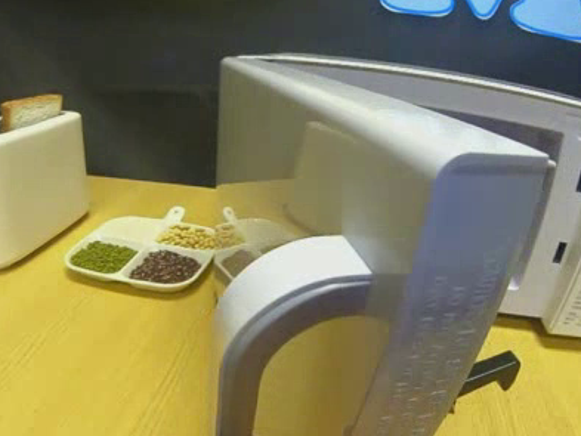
- 3D dist pixel (x=513, y=31) to pixel (x=104, y=426): 0.773 metres
- camera depth of pixel (x=101, y=334): 0.378 metres
- deeper object, pixel (x=513, y=31) vs pixel (x=14, y=218): pixel (x=513, y=31)
- pixel (x=101, y=334) to pixel (x=179, y=80) dist: 0.525 metres
